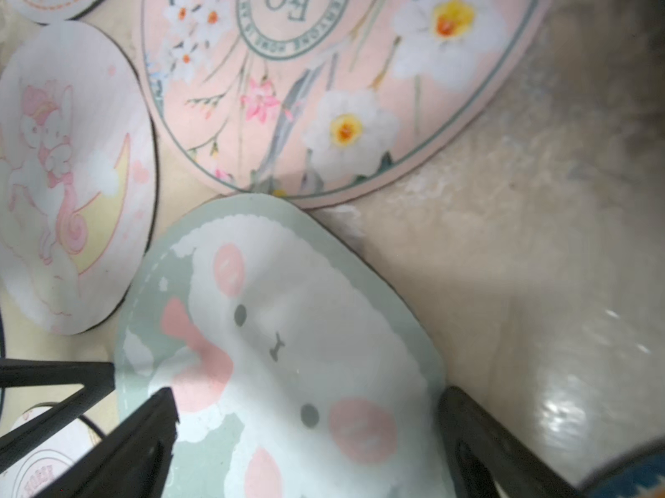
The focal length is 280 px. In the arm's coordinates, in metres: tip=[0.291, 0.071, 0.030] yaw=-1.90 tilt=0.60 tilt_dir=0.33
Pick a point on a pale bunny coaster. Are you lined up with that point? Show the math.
Pale bunny coaster: pixel (293, 355)
Going straight down, the gripper lands at: (329, 383)
Gap right in the image ~ -0.017 m
Gap up in the image ~ 0.008 m
Image right, in the arm's axes = (cos(yaw), sin(yaw)) = (cos(-1.90), sin(-1.90)) = (-0.323, -0.946)
Image up, in the arm's axes = (-sin(yaw), cos(yaw)) = (0.946, -0.323)
Move = gap right * image right + gap up * image up = -0.017 * (-0.323, -0.946) + 0.008 * (0.946, -0.323) = (0.013, 0.013) m
New position = tip + move = (0.291, 0.071) + (0.013, 0.013) = (0.304, 0.084) m
Length of the move = sqrt(0.013**2 + 0.013**2) = 0.018 m
Lined up (within 0.02 m)? 0.018 < 0.02, so yes
